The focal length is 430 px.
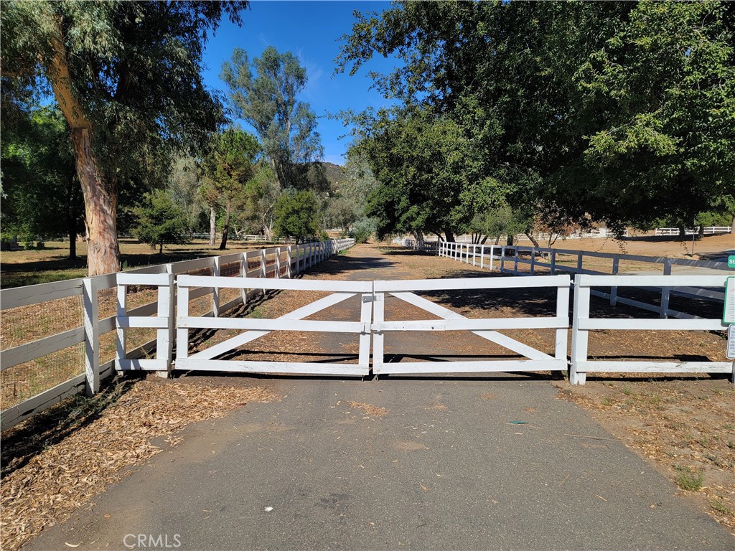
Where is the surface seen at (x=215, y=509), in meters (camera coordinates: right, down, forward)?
(-1.02, 1.56, 2.86)

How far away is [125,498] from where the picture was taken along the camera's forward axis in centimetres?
299

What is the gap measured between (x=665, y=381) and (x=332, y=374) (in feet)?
14.0

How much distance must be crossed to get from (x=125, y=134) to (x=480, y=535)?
504 inches

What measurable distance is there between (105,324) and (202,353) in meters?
1.16

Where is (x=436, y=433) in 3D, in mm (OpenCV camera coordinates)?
(647, 1480, 3992)

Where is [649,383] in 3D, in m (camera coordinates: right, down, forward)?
(3.55, 1.36, 5.39)

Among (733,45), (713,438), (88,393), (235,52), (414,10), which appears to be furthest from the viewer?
(235,52)

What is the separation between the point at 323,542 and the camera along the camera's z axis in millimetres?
2543

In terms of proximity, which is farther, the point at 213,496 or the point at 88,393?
the point at 88,393

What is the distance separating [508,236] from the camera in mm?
42969

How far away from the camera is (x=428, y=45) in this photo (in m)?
10.2

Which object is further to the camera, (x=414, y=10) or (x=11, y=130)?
(x=11, y=130)

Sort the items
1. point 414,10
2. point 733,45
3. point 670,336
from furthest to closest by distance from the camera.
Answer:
point 414,10 → point 670,336 → point 733,45

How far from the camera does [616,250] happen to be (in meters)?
44.8

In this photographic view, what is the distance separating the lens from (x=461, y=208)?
982 cm

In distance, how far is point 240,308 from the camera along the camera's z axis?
10367mm

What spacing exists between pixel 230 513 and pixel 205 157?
1409cm

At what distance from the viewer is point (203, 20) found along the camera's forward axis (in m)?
13.2

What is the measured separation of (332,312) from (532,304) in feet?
17.2

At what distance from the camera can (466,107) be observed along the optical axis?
973cm

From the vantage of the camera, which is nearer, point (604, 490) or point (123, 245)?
point (604, 490)

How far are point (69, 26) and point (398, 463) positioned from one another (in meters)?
12.1
